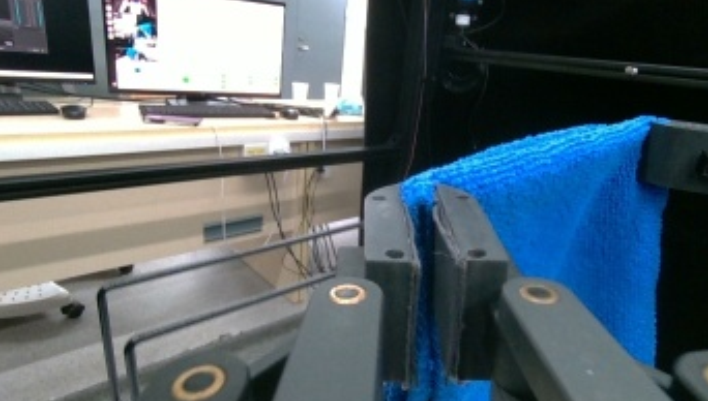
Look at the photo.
Input: how far apart the blue towel at pixel (553, 218) and pixel (541, 230)
Don't guess: give 'N/A' if it isn't shown.
Output: about 0.8 centimeters
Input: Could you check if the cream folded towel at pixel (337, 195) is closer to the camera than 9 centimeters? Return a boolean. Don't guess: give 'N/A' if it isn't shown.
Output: N/A
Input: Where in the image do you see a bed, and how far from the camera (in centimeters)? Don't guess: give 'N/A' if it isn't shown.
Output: N/A
Input: Please tell me the depth of pixel (566, 199) as seen from the camera.
Output: about 15.6 centimeters
